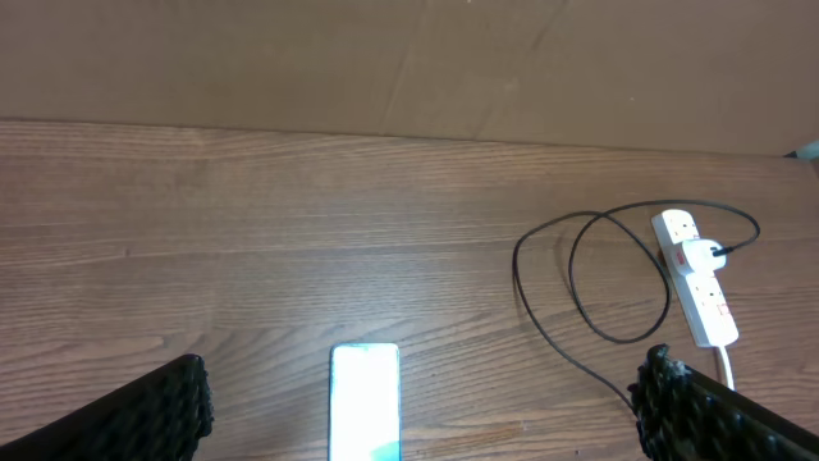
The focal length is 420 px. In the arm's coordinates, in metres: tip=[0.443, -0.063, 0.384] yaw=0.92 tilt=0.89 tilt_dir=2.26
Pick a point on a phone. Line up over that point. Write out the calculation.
Phone: at (365, 370)
Spot straight below the gripper: (305, 399)
Error right in the picture ~ 0.061 m
Error up in the picture ~ 0.030 m
Picture right, in the arm's axes = (cos(yaw), sin(yaw)) = (cos(0.92), sin(0.92)) = (0.606, 0.796)
Picture up, in the arm's axes = (-sin(yaw), cos(yaw)) = (-0.796, 0.606)
Move = error right * picture right + error up * picture up = 0.061 * (0.606, 0.796) + 0.030 * (-0.796, 0.606) = (0.013, 0.067) m
Target = tip + move = (0.443, -0.063) + (0.013, 0.067) = (0.456, 0.004) m
Distance to move = sqrt(0.013**2 + 0.067**2) = 0.068 m
Lined up to begin with (within 0.02 m)? 0.068 >= 0.02, so no
